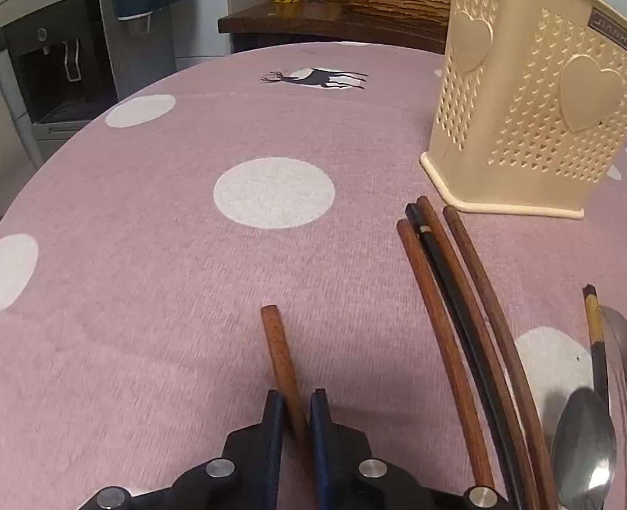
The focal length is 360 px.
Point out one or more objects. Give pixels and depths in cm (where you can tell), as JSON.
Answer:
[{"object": "reddish-brown wooden stick", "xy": [282, 353], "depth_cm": 13.6}, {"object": "metal spoon", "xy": [584, 446], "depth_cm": 9.4}, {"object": "water dispenser", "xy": [64, 54]}]

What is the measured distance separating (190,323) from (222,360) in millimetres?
24

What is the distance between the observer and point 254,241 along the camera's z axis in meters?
0.179

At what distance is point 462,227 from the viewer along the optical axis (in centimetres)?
18.7

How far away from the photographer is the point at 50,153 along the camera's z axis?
745 millimetres

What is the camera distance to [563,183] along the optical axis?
7.69 inches

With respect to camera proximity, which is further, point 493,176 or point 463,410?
point 493,176

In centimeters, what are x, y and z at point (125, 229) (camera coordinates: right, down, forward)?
(-10.6, -1.8, 18.3)

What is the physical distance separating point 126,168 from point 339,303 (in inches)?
7.17

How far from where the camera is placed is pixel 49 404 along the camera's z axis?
113 millimetres

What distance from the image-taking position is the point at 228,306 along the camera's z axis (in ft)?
0.499

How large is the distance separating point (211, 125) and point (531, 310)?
0.256 meters

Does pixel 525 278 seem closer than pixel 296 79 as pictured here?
Yes

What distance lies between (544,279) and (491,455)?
11.0 centimetres

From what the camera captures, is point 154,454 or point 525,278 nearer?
point 154,454

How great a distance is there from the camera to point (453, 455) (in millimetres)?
112

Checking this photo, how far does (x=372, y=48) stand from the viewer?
45.3cm

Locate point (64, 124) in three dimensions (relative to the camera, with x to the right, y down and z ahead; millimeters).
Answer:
(-589, -345, 669)
